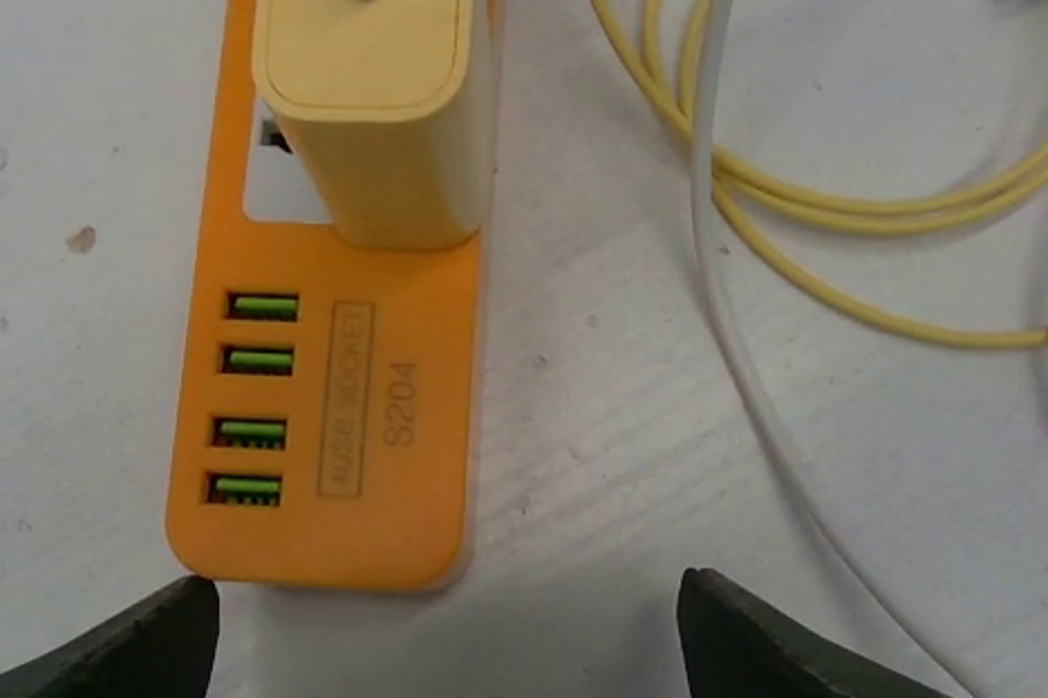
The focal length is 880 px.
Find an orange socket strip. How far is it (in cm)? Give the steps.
Position in the image: (321, 470)
Endpoints: (200, 236), (482, 267)
Span in pixels = sqrt((482 - 200)^2 + (267 - 236)^2) = 284 px
Actual span ≈ 4.9 cm
Distance from the camera = focal length * actual span / span in pixels = 880 * 4.9 / 284 = 15.2 cm
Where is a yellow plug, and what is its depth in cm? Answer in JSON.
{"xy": [377, 90], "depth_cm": 10.9}
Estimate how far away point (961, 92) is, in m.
0.182
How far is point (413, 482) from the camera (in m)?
0.140
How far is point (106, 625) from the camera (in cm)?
11.9
